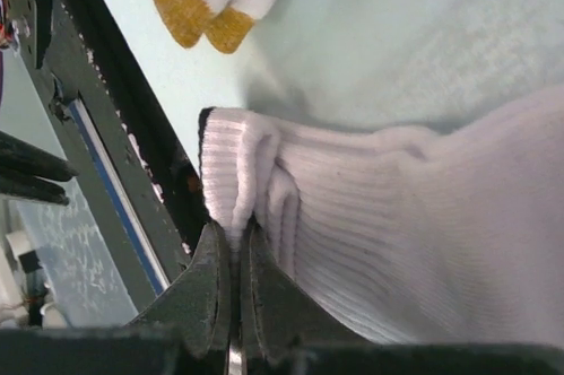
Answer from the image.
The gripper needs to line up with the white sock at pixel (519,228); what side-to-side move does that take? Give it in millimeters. 49 millimeters to the right or so.
